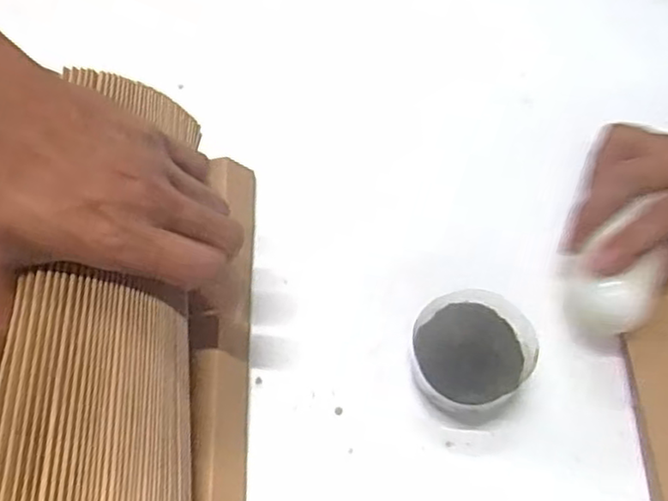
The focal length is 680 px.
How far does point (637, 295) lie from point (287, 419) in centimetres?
19.5

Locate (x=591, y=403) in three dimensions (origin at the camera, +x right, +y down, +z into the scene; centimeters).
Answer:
(13.9, 8.3, 36.7)

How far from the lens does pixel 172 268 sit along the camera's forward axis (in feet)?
0.990

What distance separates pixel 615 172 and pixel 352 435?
20.1cm

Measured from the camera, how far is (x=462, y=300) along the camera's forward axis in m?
0.366

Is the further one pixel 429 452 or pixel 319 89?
pixel 319 89

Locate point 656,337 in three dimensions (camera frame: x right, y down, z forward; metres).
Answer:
(0.184, 0.050, 0.386)

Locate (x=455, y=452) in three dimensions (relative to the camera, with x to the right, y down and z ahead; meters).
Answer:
(0.064, 0.107, 0.359)

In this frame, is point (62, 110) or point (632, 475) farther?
point (632, 475)

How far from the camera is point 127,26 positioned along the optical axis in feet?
1.944

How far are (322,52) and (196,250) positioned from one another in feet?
1.065

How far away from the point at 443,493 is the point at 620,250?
0.154m

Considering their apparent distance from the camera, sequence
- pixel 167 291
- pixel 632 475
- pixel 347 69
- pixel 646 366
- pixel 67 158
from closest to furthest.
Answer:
pixel 67 158, pixel 167 291, pixel 632 475, pixel 646 366, pixel 347 69

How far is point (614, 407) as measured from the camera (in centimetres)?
36.6

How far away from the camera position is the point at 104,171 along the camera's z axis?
29.1 cm

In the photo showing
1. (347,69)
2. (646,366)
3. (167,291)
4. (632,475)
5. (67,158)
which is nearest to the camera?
(67,158)

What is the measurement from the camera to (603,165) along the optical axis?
372 millimetres

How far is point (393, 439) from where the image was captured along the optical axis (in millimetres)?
363

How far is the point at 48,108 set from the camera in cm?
28.7

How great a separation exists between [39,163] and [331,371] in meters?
0.186

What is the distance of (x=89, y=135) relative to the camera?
0.294 m

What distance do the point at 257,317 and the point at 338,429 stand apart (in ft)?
0.266

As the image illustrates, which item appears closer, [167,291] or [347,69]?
[167,291]
